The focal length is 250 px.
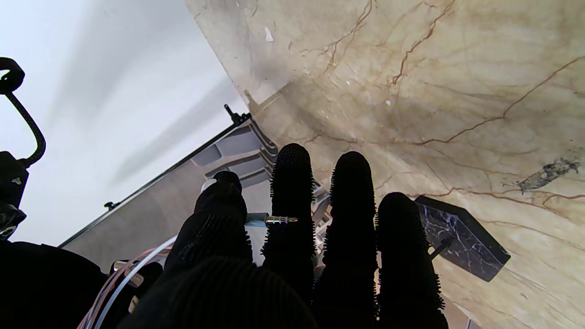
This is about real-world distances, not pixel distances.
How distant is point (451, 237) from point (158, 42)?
146.8 cm

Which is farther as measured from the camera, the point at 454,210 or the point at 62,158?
the point at 62,158

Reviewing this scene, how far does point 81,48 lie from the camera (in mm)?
1120

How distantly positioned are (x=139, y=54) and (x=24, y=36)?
1.385ft

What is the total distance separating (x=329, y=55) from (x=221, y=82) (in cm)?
139.9

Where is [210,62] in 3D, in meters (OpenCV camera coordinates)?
(-0.423, -0.626, 1.409)

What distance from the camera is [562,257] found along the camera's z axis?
0.162 meters

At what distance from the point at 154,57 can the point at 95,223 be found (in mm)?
864

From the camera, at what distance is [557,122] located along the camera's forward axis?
117 mm

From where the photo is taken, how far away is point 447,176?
0.688ft

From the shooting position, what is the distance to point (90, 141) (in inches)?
53.59

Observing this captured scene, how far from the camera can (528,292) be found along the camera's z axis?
0.216m

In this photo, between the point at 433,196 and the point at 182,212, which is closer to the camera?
the point at 433,196

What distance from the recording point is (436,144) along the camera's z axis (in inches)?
7.77

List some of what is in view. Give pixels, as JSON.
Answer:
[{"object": "plug", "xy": [274, 220]}]

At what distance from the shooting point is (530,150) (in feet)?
0.449

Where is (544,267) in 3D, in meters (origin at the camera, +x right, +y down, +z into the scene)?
(0.192, 0.070, 0.182)

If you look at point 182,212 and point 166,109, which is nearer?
point 182,212
